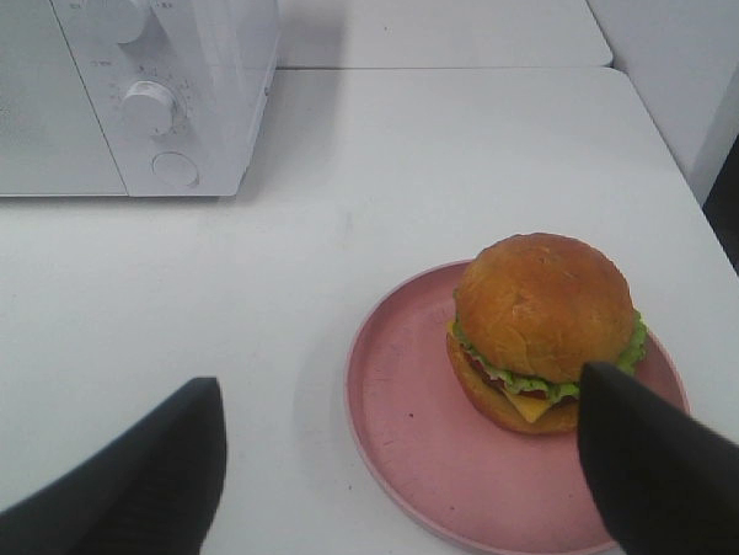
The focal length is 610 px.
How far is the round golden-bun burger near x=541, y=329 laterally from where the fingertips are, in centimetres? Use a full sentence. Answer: To be in line with the round golden-bun burger near x=541, y=329, the fingertips should slide 7.9 centimetres to the right.
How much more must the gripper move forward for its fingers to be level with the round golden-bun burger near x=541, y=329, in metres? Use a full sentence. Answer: For the fingertips to be even with the round golden-bun burger near x=541, y=329, the arm must advance 0.200 metres.
